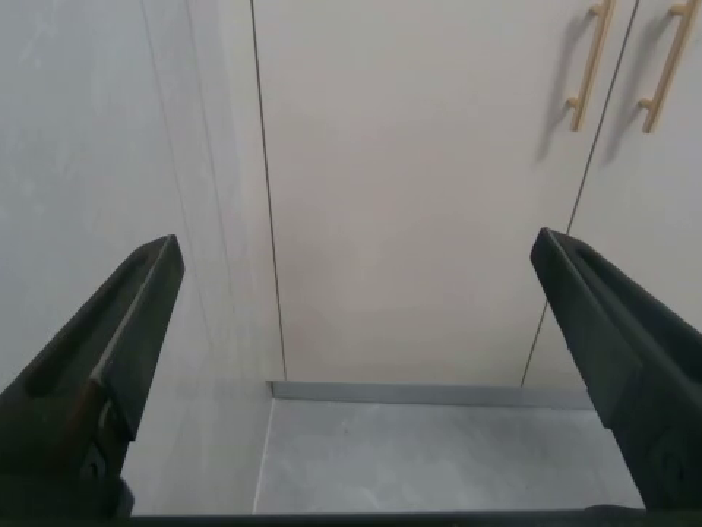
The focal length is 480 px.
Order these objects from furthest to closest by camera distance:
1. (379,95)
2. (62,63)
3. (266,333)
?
(266,333) > (379,95) > (62,63)

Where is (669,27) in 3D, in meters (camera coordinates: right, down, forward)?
(0.329, -0.245, 0.510)

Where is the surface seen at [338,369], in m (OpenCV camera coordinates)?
(-0.023, 0.178, 0.802)

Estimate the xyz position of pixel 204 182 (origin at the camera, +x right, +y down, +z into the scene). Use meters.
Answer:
(-0.144, -0.080, 0.458)

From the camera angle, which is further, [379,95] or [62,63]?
[379,95]

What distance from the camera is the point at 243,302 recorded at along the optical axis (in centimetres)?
63.5

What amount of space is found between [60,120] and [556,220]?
1.915ft

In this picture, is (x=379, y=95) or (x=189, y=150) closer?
(x=189, y=150)

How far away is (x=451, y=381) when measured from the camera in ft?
2.68

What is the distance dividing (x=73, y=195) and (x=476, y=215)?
49.9 centimetres

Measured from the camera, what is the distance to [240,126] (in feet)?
1.81

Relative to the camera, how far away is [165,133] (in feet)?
1.19

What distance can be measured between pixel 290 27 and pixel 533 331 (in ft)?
1.83

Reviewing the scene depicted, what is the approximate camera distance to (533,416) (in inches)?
35.59

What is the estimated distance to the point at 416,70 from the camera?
527mm

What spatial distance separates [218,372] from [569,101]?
1.638 feet

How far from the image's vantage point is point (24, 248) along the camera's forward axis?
208mm

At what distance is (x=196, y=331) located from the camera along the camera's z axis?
45.1 cm

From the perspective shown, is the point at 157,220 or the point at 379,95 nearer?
the point at 157,220

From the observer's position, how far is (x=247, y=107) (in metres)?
0.54

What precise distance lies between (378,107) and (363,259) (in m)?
0.21

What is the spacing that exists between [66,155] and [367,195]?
0.41 meters

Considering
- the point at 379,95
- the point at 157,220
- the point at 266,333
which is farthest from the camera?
the point at 266,333
